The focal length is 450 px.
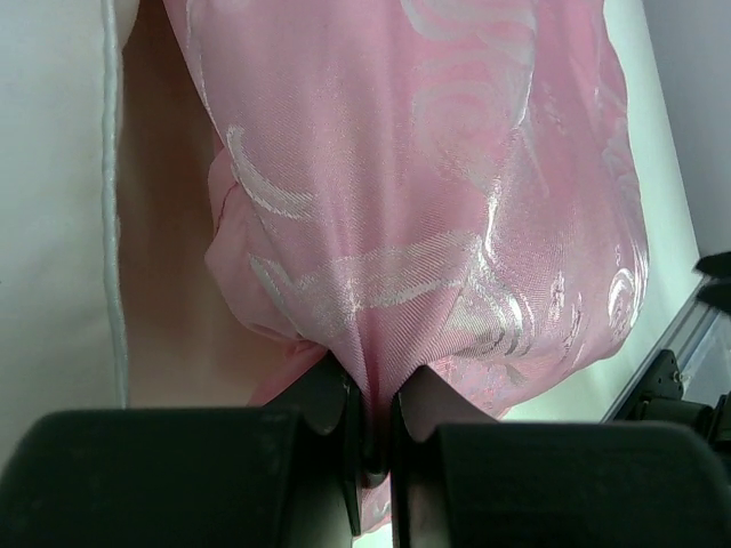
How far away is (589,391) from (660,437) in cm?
47.8

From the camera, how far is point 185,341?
0.740 feet

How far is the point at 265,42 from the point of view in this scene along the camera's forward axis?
12.1cm

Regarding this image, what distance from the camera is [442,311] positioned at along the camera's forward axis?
0.106m

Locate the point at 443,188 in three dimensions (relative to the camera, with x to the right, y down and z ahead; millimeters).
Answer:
(21, -24, 127)

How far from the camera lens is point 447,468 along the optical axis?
0.108 feet

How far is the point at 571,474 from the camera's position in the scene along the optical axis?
0.102 ft

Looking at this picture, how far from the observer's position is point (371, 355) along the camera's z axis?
0.097 m

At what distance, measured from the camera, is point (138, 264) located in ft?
0.705

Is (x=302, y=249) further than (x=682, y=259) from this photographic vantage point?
No

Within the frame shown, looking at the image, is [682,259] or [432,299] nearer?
[432,299]

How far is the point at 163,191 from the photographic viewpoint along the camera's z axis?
222 mm

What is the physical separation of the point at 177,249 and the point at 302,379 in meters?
0.161

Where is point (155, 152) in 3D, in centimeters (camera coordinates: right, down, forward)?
(-10.7, -6.1, 22.1)

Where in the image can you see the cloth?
(435, 170)

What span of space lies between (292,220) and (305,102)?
0.112 feet

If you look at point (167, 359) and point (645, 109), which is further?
point (645, 109)

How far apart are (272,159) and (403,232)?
0.038 metres
